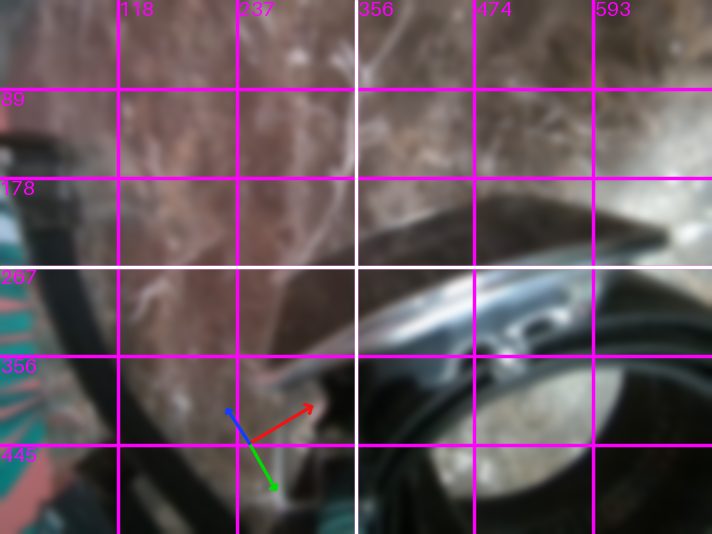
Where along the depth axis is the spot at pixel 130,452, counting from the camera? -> 342 millimeters
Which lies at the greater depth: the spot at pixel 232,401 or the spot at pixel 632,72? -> The spot at pixel 232,401
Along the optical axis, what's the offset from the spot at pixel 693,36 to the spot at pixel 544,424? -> 69 millimeters
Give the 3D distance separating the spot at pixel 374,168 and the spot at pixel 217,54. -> 140 millimeters
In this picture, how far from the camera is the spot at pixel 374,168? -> 197 millimeters
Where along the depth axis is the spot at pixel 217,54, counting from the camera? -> 218 millimeters
